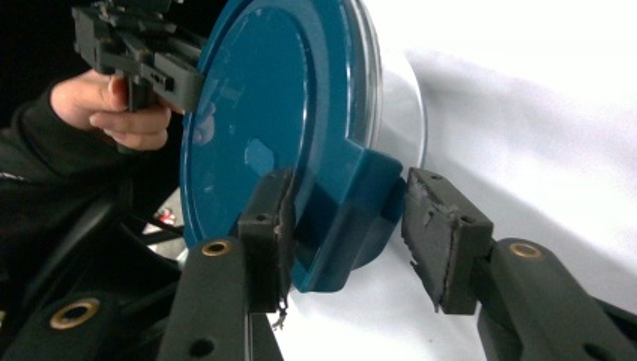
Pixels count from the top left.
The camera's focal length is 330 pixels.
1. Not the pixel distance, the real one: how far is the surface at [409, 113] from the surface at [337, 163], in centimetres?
10.4cm
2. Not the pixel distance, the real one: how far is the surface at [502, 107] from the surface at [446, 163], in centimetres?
3.8cm
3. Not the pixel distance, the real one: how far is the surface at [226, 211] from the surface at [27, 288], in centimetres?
26.9cm
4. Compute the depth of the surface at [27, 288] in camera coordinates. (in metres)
0.300m
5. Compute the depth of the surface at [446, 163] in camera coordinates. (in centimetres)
16.7cm
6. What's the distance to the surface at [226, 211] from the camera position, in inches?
6.7in
